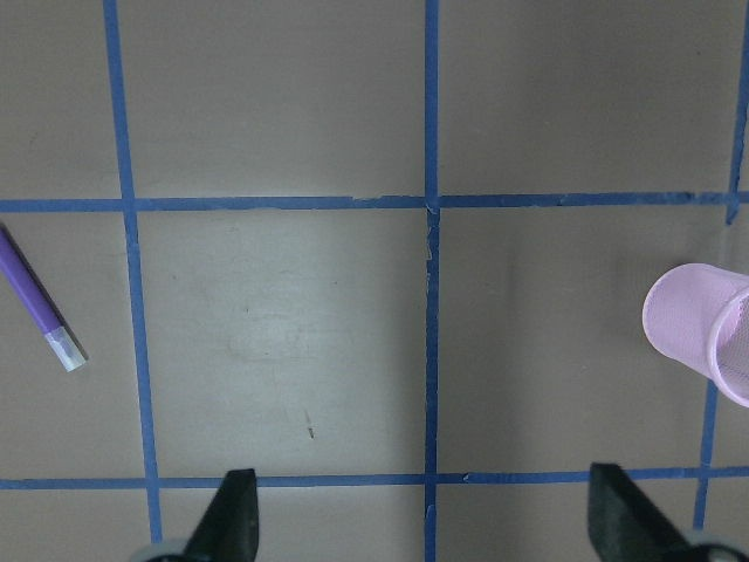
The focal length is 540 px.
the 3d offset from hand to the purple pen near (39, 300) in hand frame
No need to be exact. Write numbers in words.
two hundred eighty-five millimetres left, thirteen millimetres up, two hundred seventy-four millimetres forward
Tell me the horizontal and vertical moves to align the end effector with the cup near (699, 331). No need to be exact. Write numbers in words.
two hundred five millimetres right, one millimetre up
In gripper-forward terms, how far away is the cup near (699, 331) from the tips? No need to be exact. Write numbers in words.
two hundred eleven millimetres
